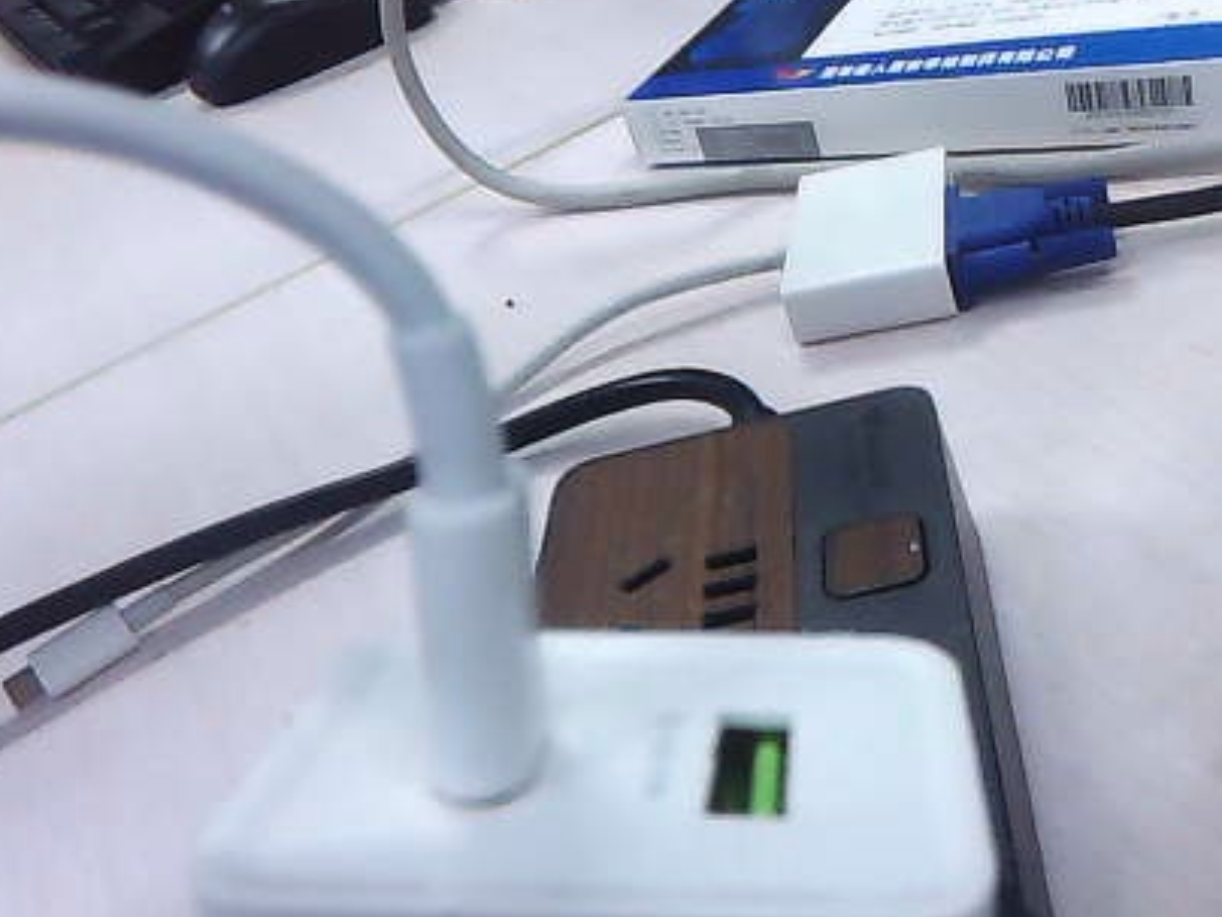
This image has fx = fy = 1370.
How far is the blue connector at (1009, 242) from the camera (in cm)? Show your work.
Physical span ~ 3.6 cm
Opposite edges: (949, 247), (1112, 234)
Apparent span = sqrt((1112 - 949)**2 + (247 - 234)**2) = 164 px
Distance = focal length * physical span / apparent span = 1370 * 3.6 / 164 = 30.1 cm
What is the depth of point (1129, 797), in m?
0.200
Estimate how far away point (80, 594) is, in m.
0.294
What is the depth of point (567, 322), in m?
0.367
